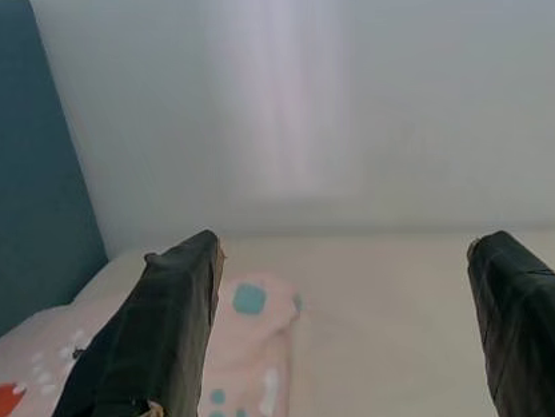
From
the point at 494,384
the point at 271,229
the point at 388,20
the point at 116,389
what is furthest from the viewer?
the point at 271,229

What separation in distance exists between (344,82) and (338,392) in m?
0.434

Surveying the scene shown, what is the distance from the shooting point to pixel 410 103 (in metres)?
0.783

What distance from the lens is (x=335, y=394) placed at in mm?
585

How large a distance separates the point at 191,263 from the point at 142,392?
2.6 cm

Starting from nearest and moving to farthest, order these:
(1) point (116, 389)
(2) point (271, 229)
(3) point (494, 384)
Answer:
(1) point (116, 389)
(3) point (494, 384)
(2) point (271, 229)

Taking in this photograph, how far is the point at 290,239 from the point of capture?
889 mm

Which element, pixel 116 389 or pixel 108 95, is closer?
pixel 116 389

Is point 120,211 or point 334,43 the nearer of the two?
point 334,43

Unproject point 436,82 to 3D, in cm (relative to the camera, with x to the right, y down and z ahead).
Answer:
(22.9, -18.1, 76.4)

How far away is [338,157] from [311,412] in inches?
15.69

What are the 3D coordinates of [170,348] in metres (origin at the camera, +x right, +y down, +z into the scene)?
(-0.014, 0.018, 0.071)

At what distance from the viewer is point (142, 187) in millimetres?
905

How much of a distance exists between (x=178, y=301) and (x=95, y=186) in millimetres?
888

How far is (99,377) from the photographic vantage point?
6.9cm

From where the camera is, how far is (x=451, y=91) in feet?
2.510

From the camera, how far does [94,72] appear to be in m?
0.834

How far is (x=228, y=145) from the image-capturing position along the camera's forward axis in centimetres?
85.4

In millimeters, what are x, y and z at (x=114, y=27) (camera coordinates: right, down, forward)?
(-246, -271, 804)

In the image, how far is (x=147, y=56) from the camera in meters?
0.815

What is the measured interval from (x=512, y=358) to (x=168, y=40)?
795 mm

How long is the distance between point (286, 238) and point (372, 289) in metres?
0.205
